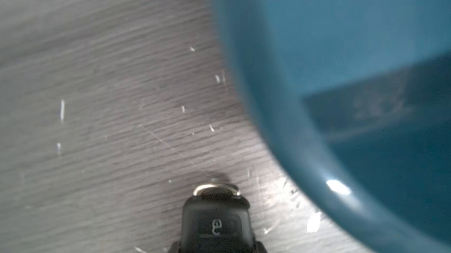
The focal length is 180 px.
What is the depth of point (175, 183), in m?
0.091
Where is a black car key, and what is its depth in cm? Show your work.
Pixel: (217, 237)
Edge pixels: (181, 250), (253, 250)
Apparent size = 253 - 181 = 72 px
Physical size: about 3.2 cm
Distance from the camera = focal length * physical size / apparent size = 180 * 3.2 / 72 = 8.0 cm
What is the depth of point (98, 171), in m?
0.090
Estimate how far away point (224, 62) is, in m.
0.083
